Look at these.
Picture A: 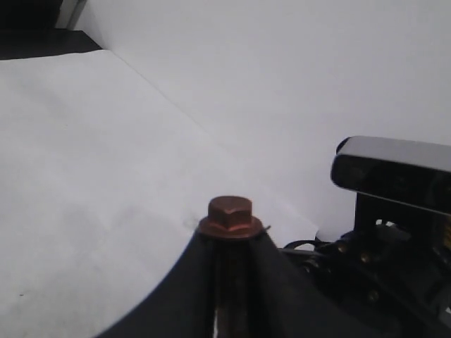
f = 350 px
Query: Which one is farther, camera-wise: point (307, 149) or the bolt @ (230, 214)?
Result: point (307, 149)
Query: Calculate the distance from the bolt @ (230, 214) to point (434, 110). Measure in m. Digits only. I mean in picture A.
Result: 0.479
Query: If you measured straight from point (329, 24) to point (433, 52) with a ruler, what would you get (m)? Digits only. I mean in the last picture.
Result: 0.138
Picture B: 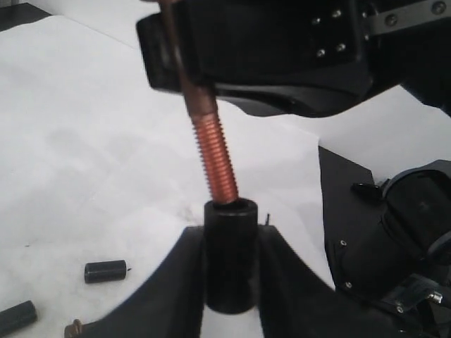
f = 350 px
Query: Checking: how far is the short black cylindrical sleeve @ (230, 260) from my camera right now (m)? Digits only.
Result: 0.104
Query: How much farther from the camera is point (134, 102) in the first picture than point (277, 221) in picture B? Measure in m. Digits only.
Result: 0.152
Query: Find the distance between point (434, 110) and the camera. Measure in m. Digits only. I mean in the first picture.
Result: 0.481
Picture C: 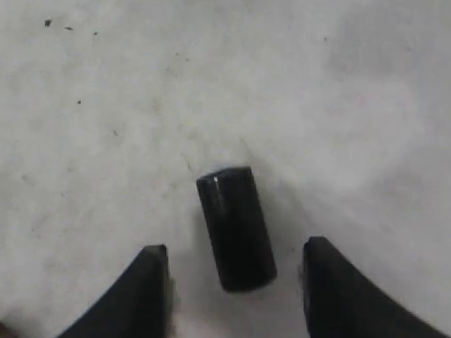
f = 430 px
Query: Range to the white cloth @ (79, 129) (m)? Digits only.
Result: 0.146
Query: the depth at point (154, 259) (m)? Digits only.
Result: 0.107
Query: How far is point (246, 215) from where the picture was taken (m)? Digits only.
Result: 0.135
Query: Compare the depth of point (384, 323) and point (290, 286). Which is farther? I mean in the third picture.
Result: point (290, 286)
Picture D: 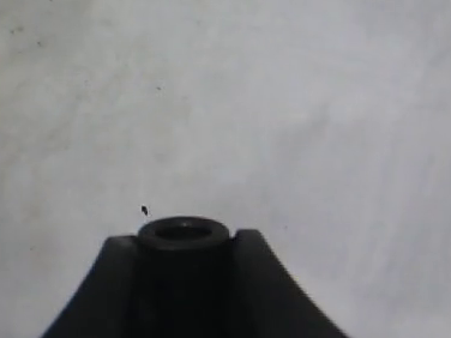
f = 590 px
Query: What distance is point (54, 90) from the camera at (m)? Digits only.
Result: 0.216
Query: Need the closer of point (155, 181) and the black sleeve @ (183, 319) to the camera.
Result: black sleeve @ (183, 319)
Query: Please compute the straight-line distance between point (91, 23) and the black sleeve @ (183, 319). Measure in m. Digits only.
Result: 0.145
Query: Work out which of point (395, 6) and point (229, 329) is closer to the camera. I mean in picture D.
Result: point (229, 329)
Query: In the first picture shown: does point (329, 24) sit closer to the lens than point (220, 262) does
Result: No
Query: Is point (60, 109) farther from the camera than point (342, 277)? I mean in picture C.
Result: Yes
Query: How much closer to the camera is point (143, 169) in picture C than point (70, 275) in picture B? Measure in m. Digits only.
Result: 0.160
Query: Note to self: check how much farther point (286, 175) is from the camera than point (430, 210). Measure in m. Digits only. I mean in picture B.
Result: 0.201
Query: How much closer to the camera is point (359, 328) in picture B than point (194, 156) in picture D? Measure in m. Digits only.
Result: 0.157
